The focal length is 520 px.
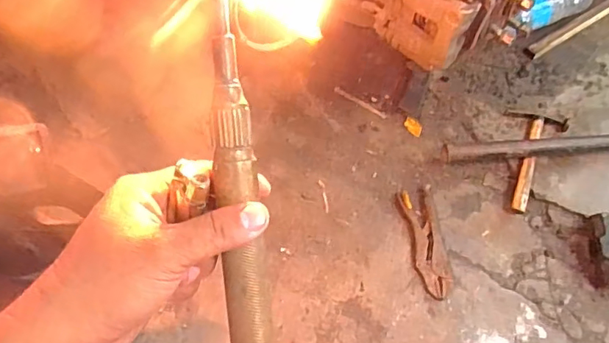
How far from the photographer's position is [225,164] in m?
0.324

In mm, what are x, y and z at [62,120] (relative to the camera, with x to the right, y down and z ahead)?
(-455, -96, 981)

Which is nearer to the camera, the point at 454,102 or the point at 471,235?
the point at 471,235

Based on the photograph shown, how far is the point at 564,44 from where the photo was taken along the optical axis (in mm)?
1133

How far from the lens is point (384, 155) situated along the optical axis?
3.330 ft

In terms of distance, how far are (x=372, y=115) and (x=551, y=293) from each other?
461 mm

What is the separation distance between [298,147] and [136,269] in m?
0.738

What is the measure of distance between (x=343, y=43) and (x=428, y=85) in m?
0.201

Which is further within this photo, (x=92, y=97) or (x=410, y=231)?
(x=92, y=97)

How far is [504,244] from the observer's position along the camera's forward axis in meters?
0.944

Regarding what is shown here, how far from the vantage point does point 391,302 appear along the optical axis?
860mm

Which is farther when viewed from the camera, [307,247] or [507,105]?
[507,105]

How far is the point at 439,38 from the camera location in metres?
0.698

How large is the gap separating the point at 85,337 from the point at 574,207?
91.4 cm

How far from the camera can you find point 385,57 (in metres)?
1.103

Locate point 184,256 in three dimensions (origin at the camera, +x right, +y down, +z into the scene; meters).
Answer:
(-0.066, 0.047, 0.289)

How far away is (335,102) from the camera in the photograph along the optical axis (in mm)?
1062

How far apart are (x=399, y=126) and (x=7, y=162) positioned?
0.757 m

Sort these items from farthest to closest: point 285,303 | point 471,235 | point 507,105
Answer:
1. point 507,105
2. point 471,235
3. point 285,303

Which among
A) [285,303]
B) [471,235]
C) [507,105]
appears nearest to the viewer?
[285,303]

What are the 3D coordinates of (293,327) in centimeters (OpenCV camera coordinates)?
(-1.8, 24.8, 83.0)

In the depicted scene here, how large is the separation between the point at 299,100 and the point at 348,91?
108 millimetres

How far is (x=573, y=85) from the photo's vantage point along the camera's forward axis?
1.090 meters
